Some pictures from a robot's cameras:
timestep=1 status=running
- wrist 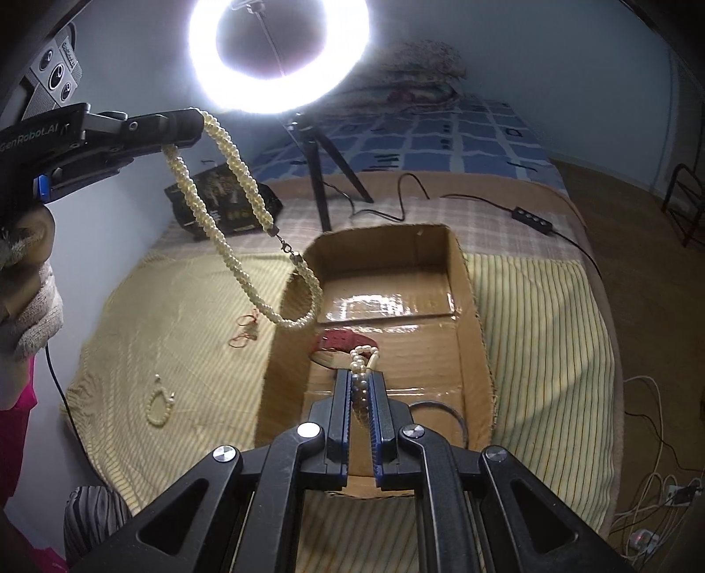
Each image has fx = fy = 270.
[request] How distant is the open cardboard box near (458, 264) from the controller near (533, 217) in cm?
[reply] 21.1
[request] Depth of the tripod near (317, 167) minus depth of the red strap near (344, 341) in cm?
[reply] 15.3
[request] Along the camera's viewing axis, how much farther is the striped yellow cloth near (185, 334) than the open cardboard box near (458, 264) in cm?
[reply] 10.2
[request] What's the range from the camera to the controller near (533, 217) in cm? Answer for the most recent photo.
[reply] 33.9
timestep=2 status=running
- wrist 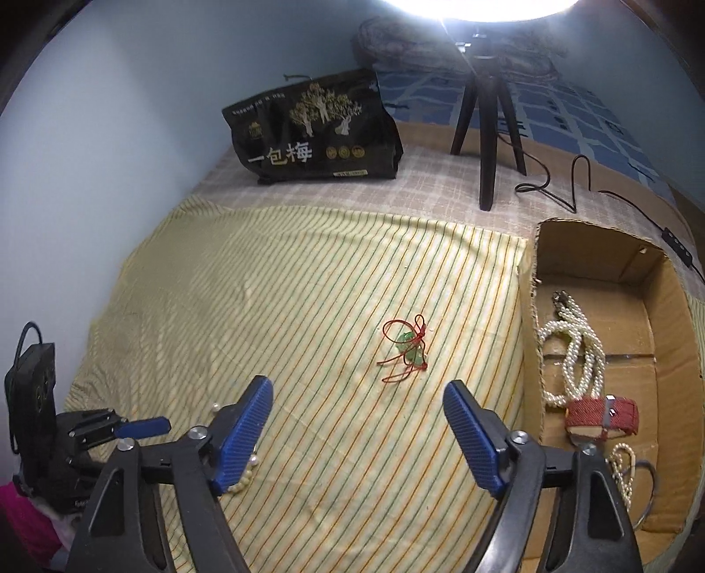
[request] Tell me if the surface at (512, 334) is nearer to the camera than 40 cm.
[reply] yes
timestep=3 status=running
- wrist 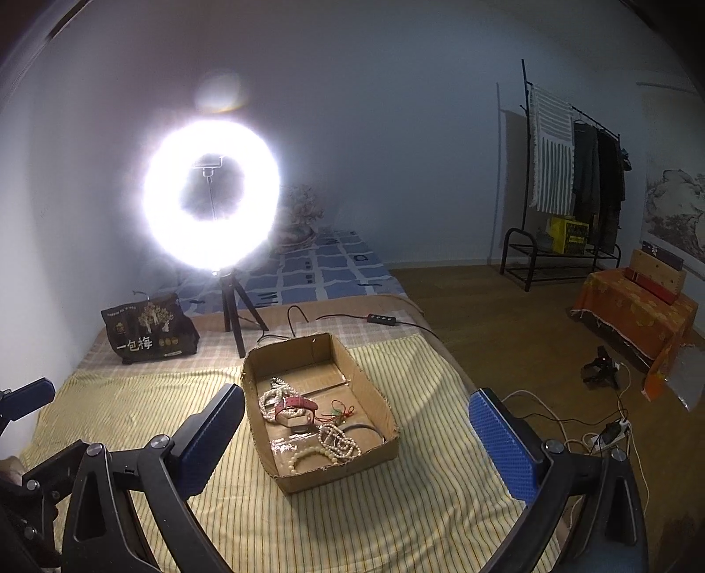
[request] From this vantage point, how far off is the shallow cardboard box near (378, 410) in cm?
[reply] 36.7
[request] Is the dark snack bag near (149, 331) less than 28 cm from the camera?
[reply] no
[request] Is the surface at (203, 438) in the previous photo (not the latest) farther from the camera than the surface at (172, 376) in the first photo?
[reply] no
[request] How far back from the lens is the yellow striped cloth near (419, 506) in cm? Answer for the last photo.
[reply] 25.8
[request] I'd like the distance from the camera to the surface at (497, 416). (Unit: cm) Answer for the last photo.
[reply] 8.4
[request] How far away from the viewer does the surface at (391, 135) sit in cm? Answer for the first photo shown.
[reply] 73.0
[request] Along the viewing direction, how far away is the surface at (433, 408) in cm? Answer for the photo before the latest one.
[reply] 18.0
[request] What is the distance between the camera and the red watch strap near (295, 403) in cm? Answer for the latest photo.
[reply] 35.4
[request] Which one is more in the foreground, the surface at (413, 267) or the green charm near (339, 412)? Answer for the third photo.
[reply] green charm near (339, 412)
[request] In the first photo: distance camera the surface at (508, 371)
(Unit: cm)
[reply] 23.1
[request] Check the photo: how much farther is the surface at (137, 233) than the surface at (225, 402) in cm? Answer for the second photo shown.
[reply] 17.5
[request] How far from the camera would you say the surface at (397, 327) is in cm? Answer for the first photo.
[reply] 28.9
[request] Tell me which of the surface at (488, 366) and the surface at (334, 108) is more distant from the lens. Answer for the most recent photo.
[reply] surface at (334, 108)
